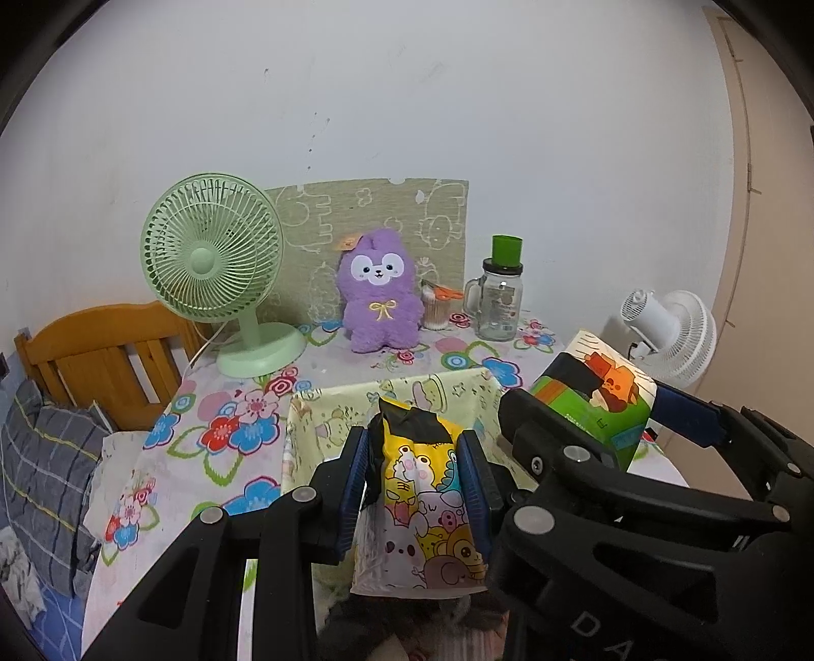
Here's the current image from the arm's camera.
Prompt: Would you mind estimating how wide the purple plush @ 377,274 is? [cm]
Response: To fit around the purple plush @ 377,274, the fingers should spread 12.3 cm.

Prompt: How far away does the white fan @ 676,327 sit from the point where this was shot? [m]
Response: The white fan @ 676,327 appears at a camera distance of 0.566 m.

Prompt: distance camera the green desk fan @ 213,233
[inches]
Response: The green desk fan @ 213,233 sits 12.2 in from the camera.

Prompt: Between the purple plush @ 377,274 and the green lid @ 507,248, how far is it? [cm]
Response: Going straight from the green lid @ 507,248 to the purple plush @ 377,274 covers 22.2 cm.

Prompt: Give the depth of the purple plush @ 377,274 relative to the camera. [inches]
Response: The purple plush @ 377,274 is at a depth of 20.1 in.

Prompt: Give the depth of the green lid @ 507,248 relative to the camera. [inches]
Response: The range from the camera to the green lid @ 507,248 is 18.9 in.

